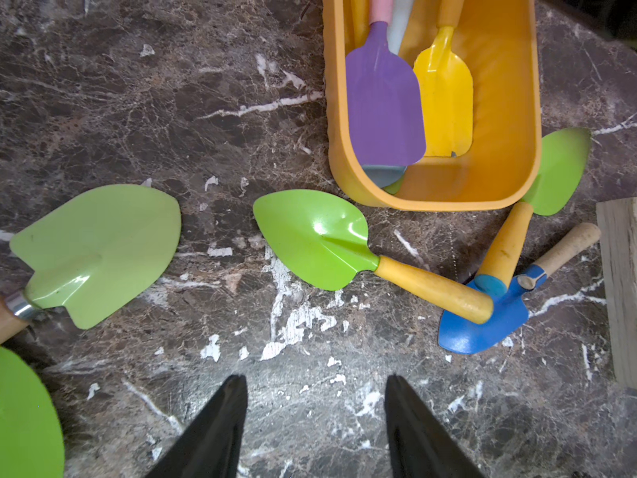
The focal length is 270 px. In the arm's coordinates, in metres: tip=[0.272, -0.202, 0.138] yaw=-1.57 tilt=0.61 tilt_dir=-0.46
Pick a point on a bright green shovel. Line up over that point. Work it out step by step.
Bright green shovel: pixel (99, 249)
Where the gripper would land: (269, 316)
Gap right in the picture ≈ -0.117 m
Gap up in the picture ≈ 0.050 m
Picture right, in the arm's axes = (cos(yaw), sin(yaw)) = (cos(-1.57), sin(-1.57)) = (0.001, -1.000)
Picture up, in the arm's axes = (-sin(yaw), cos(yaw)) = (1.000, 0.001)
Move = gap right * picture right + gap up * picture up = -0.117 * (0.001, -1.000) + 0.050 * (1.000, 0.001) = (0.050, 0.117) m
Goal = tip + move = (0.272, -0.202) + (0.050, 0.117) = (0.322, -0.085) m
Distance to move = sqrt(0.050^2 + 0.117^2) = 0.127 m
Lined up to begin with (within 0.02 m)? 0.127 >= 0.02, so no
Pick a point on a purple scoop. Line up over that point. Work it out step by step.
Purple scoop: pixel (386, 123)
Where the gripper would land: (269, 316)
Gap right in the picture ≈ 0.078 m
Gap up in the picture ≈ 0.136 m
Picture right, in the arm's axes = (cos(yaw), sin(yaw)) = (cos(-1.57), sin(-1.57)) = (0.001, -1.000)
Picture up, in the arm's axes = (-sin(yaw), cos(yaw)) = (1.000, 0.001)
Move = gap right * picture right + gap up * picture up = 0.078 * (0.001, -1.000) + 0.136 * (1.000, 0.001) = (0.136, -0.078) m
Goal = tip + move = (0.272, -0.202) + (0.136, -0.078) = (0.408, -0.280) m
Distance to move = sqrt(0.136^2 + (-0.078)^2) = 0.157 m
Lined up to begin with (within 0.02 m)? 0.157 >= 0.02, so no
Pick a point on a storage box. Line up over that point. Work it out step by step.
Storage box: pixel (484, 180)
Where the gripper would land: (269, 316)
Gap right in the picture ≈ 0.173 m
Gap up in the picture ≈ 0.105 m
Picture right, in the arm's axes = (cos(yaw), sin(yaw)) = (cos(-1.57), sin(-1.57)) = (0.001, -1.000)
Picture up, in the arm's axes = (-sin(yaw), cos(yaw)) = (1.000, 0.001)
Move = gap right * picture right + gap up * picture up = 0.173 * (0.001, -1.000) + 0.105 * (1.000, 0.001) = (0.105, -0.173) m
Goal = tip + move = (0.272, -0.202) + (0.105, -0.173) = (0.377, -0.375) m
Distance to move = sqrt(0.105^2 + (-0.173)^2) = 0.202 m
Lined up to begin with (within 0.02 m)? 0.202 >= 0.02, so no
